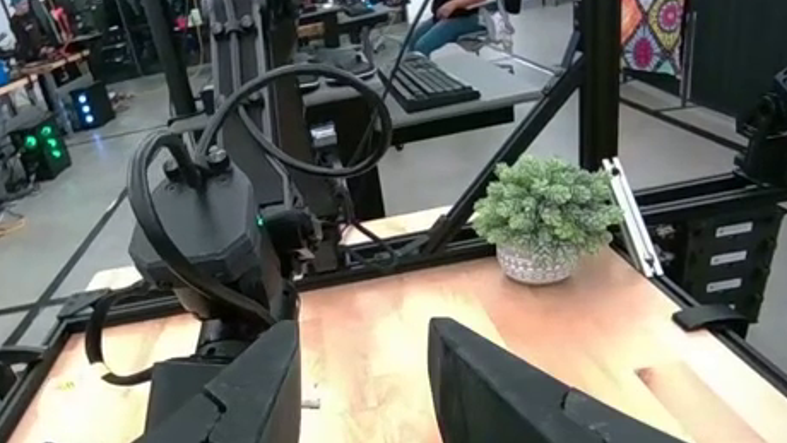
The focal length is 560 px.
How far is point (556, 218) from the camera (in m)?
0.586
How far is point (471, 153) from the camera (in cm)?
339.9
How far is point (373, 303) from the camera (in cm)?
69.0
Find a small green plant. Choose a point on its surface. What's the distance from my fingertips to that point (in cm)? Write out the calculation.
Where the fingertips would meet: at (363, 337), depth ≈ 11.0 cm
Small green plant: at (544, 211), depth ≈ 59.3 cm
Ahead = object depth − fingertip depth = 59.3 − 11.0 = 48.3 cm
Right of the fingertips ≈ 23.9 cm
Down from the fingertips ≈ -5.0 cm
Total distance = √(ahead² + right² + down²) = √(48.3² + 23.9² + (-5.0)²) = 54.1 cm
